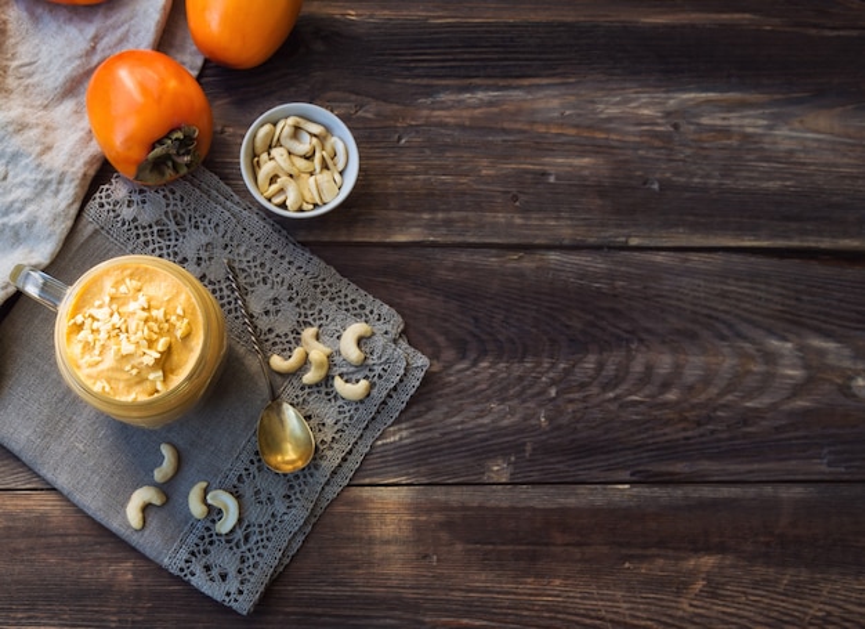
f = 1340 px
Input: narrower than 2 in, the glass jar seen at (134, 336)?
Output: no
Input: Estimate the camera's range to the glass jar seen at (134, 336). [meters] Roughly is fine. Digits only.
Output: 0.71
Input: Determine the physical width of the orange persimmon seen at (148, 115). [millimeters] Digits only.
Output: 78
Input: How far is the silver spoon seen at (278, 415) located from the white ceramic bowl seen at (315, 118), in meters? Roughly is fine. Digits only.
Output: 0.18
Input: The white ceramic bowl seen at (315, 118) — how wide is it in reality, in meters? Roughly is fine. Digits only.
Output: 0.07
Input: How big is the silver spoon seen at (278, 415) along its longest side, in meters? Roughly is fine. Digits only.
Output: 0.13
